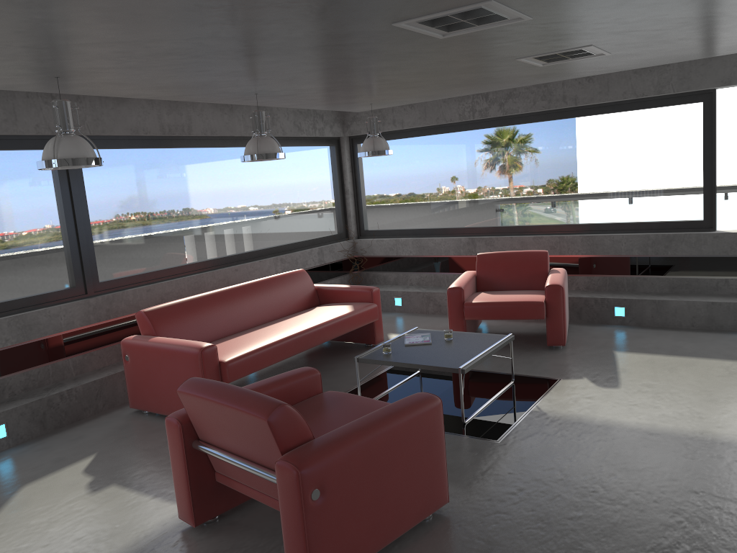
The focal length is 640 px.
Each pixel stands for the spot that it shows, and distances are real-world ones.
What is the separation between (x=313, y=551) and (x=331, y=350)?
429 cm

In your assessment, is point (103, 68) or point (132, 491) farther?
point (132, 491)

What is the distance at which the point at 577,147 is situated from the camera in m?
7.59

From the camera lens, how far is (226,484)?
3.52m

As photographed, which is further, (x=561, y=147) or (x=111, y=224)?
(x=561, y=147)

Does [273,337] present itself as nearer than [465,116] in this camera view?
Yes

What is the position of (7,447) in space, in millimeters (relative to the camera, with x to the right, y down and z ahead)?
(-2831, 1341, 5007)

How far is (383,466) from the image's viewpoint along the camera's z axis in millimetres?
3109

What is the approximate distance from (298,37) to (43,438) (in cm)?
384

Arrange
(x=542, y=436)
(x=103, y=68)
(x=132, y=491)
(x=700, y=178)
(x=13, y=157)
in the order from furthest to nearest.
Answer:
(x=700, y=178) > (x=13, y=157) > (x=542, y=436) > (x=132, y=491) > (x=103, y=68)

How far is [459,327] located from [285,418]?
13.1 ft

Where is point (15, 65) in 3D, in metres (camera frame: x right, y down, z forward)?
(-1.98, -1.18, 3.58)

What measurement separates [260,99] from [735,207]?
22.1 ft

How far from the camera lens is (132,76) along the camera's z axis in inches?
165

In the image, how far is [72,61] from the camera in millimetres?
3596

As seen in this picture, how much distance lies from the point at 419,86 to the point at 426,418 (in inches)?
141

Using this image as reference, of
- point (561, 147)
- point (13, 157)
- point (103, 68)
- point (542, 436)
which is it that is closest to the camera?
point (103, 68)

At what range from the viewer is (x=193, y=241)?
7.12 metres

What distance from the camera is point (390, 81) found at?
5.38 m

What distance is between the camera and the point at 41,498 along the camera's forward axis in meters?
4.11

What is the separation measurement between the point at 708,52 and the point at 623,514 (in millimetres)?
3956

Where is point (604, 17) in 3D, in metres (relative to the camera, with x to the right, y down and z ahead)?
(1.35, -1.48, 3.64)

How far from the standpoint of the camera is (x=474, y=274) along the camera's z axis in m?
7.29
